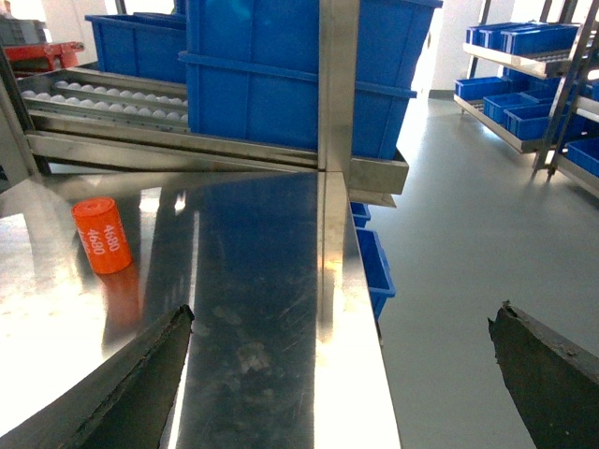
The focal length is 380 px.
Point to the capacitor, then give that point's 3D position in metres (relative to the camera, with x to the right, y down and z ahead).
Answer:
(101, 236), at (-0.235, 0.002, 0.433)

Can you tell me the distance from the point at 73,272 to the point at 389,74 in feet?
2.110

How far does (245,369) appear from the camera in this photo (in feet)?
1.121

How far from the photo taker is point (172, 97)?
1142 mm

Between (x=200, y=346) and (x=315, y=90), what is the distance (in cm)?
57.3

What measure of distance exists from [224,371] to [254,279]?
0.139 metres

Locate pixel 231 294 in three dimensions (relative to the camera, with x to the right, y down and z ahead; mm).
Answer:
(-84, 69, 433)

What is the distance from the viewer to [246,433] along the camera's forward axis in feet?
0.949

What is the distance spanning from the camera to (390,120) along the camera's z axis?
0.783 m

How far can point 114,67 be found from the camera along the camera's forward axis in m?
1.176

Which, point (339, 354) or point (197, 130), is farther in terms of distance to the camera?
point (197, 130)

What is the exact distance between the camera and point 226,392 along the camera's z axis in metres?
0.321

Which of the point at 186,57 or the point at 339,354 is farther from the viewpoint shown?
the point at 186,57

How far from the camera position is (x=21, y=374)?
0.330 metres

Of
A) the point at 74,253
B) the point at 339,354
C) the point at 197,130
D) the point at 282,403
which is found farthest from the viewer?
the point at 197,130

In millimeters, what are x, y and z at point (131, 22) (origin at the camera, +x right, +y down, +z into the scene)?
(-505, -618, 1090)

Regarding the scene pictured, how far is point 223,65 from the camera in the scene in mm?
734
